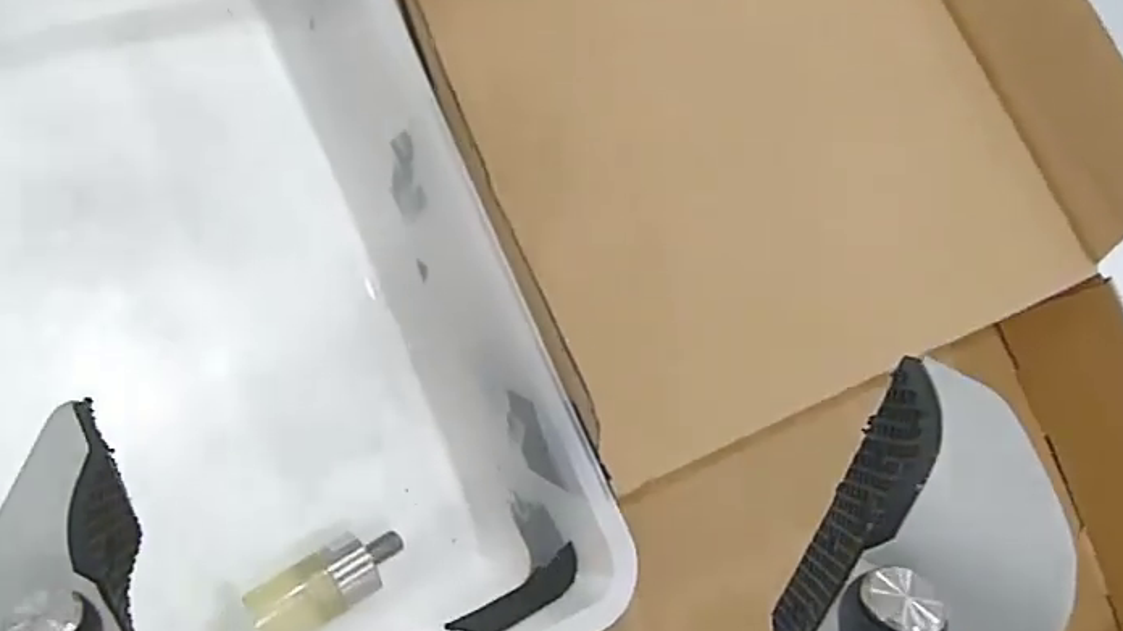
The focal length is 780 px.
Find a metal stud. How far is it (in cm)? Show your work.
Location: (302, 599)
Edges: (257, 629), (400, 538)
Apparent size = sqrt((400 - 257)**2 + (629 - 538)**2) = 169 px
Real size ~ 5.8 cm
Distance from the camera = focal length * real size / apparent size = 780 * 5.8 / 169 = 26.8 cm
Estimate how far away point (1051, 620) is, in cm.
8.1
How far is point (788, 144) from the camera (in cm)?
33.5
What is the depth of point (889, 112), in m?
0.359
